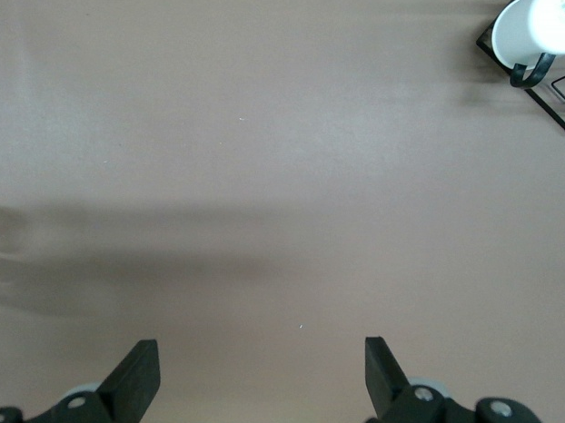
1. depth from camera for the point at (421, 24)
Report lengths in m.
0.545 meters
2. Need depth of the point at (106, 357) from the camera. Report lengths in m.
0.643 meters
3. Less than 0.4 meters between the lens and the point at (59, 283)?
no
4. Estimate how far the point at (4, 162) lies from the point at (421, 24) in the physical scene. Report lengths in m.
0.724 meters
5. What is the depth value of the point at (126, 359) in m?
0.130 meters
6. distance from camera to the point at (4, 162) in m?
0.599 meters
